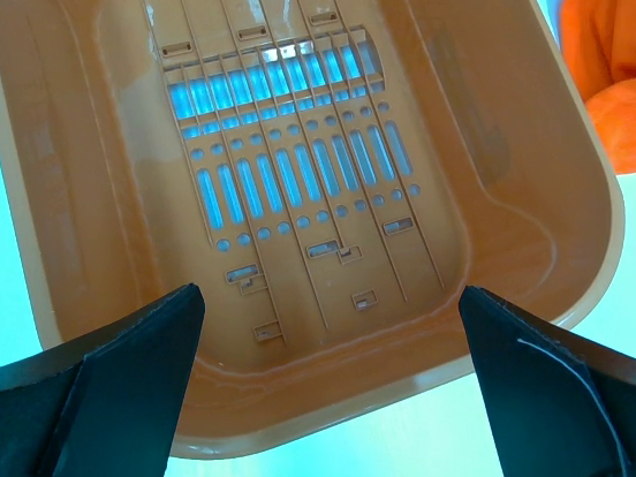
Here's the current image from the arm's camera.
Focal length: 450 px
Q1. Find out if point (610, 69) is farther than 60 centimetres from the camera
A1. no

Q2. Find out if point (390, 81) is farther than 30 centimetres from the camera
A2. yes

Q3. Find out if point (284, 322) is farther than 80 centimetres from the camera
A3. no

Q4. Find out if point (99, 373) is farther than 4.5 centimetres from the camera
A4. yes

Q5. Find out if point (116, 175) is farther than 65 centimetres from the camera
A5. no

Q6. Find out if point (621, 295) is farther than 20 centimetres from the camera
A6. yes

